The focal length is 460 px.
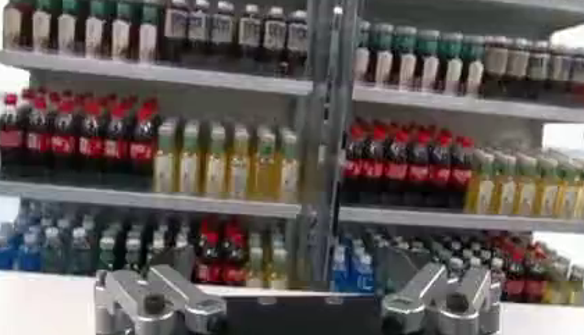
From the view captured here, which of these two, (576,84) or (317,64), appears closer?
(317,64)

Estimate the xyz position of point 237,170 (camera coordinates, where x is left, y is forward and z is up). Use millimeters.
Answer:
(160, 1319, -7)

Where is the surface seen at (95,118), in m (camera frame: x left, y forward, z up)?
(0.549, 1.239, 0.136)

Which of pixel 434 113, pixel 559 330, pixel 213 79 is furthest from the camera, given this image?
pixel 434 113

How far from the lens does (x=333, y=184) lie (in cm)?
127.1

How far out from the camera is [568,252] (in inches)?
88.63

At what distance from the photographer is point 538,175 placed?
148.2cm

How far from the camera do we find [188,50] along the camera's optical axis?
128.7cm

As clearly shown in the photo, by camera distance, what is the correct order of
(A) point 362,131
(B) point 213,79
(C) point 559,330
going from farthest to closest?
(A) point 362,131 → (B) point 213,79 → (C) point 559,330

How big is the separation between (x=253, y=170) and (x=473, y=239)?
85.7cm

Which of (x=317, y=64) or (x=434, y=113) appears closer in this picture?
(x=317, y=64)

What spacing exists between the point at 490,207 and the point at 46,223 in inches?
53.52

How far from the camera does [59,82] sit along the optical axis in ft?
4.880

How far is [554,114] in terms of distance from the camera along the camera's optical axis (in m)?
1.458

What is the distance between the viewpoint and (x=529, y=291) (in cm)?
151.3

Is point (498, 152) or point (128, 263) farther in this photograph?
point (498, 152)

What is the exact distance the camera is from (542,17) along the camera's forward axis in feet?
5.135

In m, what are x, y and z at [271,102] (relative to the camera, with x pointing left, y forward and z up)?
(0.073, 1.602, 0.231)

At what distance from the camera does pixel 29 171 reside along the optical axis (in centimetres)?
123.8

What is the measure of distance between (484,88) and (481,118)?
0.995 ft

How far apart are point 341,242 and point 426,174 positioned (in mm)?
372

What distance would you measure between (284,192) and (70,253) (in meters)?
0.632

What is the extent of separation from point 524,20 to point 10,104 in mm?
1682
